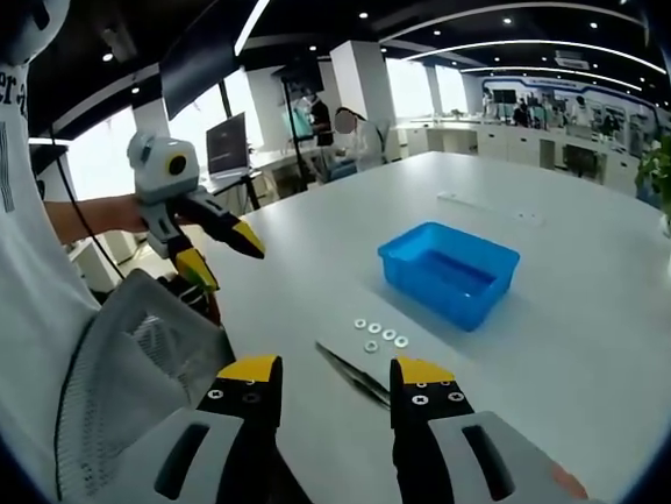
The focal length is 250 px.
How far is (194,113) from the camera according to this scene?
3.12 metres

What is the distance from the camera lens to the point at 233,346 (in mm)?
292

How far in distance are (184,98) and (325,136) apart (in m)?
1.85

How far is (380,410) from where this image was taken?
0.623 feet

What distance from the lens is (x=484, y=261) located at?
12.05 inches

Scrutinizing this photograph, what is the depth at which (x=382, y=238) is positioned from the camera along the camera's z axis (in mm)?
471

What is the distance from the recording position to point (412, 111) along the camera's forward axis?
4.40 m

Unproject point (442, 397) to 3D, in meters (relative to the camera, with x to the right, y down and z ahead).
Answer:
(0.034, 0.046, 0.063)

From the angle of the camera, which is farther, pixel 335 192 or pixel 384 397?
pixel 335 192

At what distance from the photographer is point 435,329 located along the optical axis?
0.26 metres

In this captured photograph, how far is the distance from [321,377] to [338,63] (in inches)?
190.14

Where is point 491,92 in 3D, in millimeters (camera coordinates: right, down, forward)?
(3086, -3145, 3372)

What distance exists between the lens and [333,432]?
17.8 centimetres

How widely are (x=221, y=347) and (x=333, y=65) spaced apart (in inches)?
193.00

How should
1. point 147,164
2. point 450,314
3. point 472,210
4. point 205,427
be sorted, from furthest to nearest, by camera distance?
point 472,210
point 450,314
point 147,164
point 205,427

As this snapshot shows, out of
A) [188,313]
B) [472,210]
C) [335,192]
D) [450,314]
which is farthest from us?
[335,192]

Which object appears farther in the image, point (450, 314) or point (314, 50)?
point (314, 50)

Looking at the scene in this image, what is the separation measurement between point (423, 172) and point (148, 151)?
0.85m

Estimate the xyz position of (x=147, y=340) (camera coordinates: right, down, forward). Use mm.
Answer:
(-207, 98, 199)

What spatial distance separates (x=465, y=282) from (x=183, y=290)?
3.010 feet

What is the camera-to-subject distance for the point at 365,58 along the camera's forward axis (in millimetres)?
3296

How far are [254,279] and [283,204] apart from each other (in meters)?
0.44

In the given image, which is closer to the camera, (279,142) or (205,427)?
(205,427)
